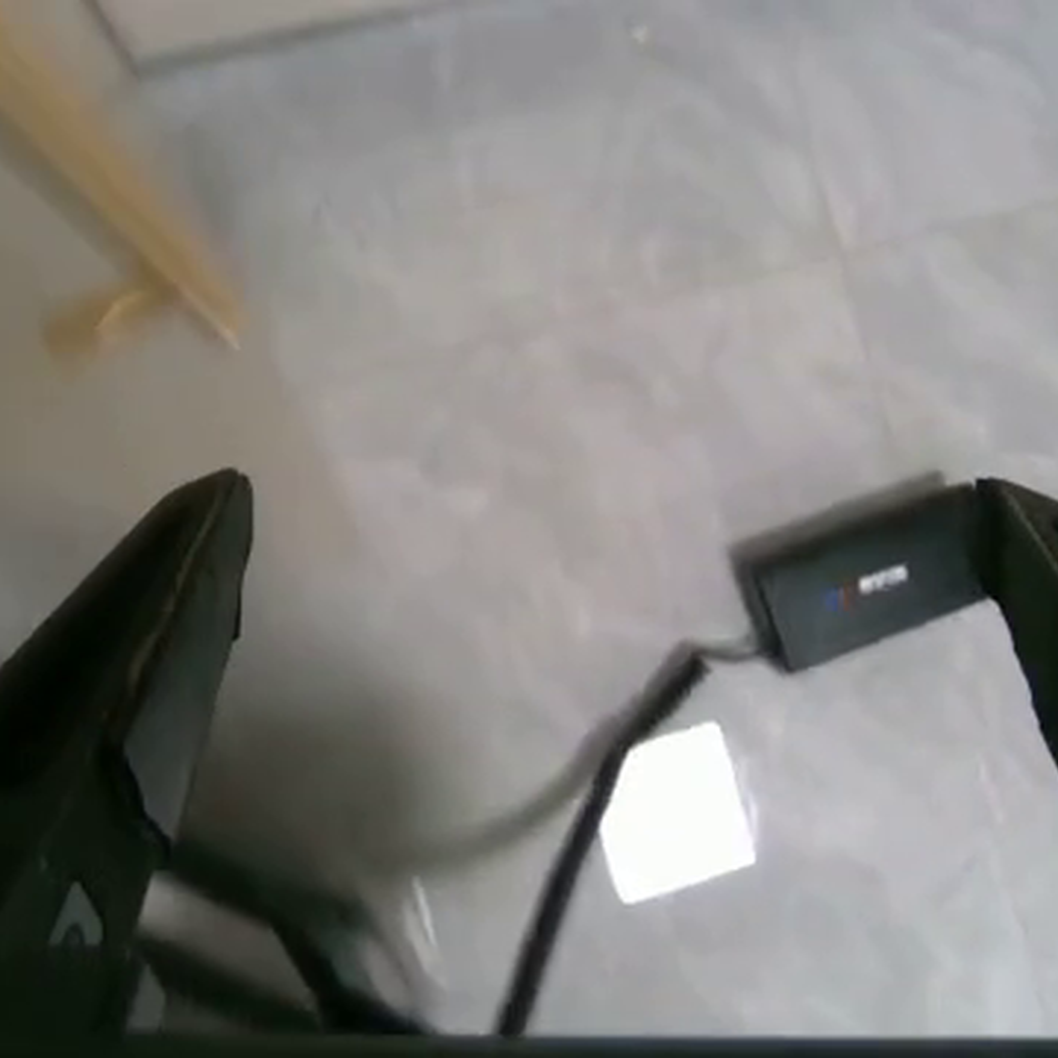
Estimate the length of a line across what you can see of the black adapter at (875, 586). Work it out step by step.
Real span ≈ 10.9 cm
Edge pixels: (846, 506), (893, 633)
Apparent span = √((893 − 846)² + (633 − 506)²) = 135 px
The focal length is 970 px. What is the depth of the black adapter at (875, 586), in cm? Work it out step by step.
Distance from the camera = focal length × real span ÷ apparent span = 970 × 10.9 ÷ 135 = 78.3 cm
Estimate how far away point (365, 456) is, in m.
0.772
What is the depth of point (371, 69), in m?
0.784
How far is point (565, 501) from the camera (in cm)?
78.0
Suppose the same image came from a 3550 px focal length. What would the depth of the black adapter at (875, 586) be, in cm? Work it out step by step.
Distance from the camera = focal length × real span ÷ apparent span = 3550 × 10.9 ÷ 135 = 286.6 cm
